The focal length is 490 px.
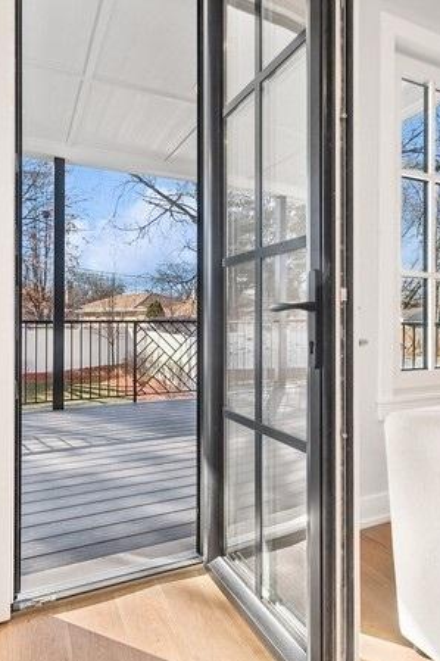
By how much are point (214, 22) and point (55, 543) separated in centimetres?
218

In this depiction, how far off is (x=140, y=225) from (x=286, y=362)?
472 cm

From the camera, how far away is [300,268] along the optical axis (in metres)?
1.35

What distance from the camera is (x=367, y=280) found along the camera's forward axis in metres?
2.27

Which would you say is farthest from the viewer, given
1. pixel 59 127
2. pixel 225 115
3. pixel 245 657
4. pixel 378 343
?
pixel 59 127

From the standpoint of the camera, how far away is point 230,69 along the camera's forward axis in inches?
69.8

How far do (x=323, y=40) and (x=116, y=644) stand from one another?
5.70 ft

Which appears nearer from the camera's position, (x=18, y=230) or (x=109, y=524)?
(x=18, y=230)

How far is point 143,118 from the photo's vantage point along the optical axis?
13.6 feet

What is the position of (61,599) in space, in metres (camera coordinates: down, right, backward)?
(0.91, -0.54, -1.70)

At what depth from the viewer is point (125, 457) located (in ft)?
11.2

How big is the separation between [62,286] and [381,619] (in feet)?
13.6

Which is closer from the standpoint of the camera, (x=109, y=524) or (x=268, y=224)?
(x=268, y=224)

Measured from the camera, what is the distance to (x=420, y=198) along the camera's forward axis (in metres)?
2.53

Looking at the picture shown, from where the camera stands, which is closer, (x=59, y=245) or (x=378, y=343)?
(x=378, y=343)

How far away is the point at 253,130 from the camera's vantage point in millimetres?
1611

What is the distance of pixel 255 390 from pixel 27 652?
1.01m

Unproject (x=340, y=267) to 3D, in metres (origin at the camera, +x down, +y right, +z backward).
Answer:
(-0.15, 0.28, -1.16)

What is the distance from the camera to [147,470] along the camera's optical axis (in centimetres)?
314

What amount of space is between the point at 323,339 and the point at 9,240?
1.03 metres

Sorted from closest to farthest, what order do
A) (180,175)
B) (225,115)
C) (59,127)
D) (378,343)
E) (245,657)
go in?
(245,657) → (225,115) → (378,343) → (59,127) → (180,175)

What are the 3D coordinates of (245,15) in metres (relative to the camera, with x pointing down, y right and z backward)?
(-1.08, 0.09, -1.65)

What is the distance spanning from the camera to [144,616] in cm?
163
